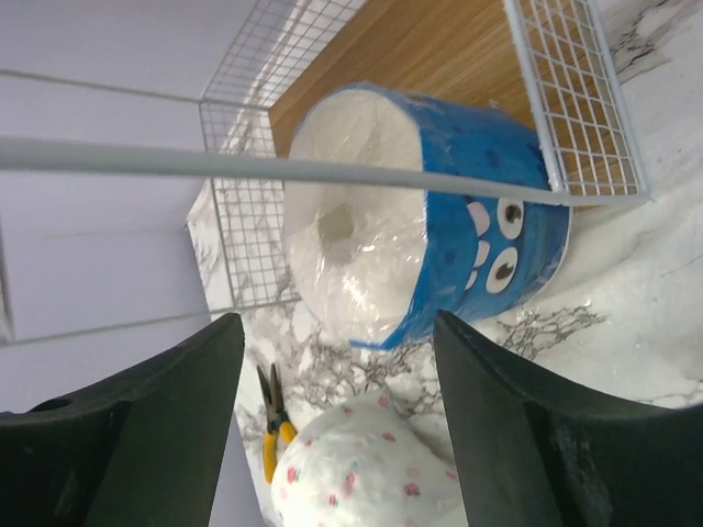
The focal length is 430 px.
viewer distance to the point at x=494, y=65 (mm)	234
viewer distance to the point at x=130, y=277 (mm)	684
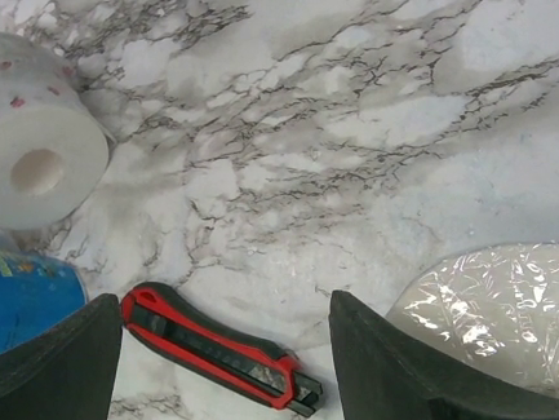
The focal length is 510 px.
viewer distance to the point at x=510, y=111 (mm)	253
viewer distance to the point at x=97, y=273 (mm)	379
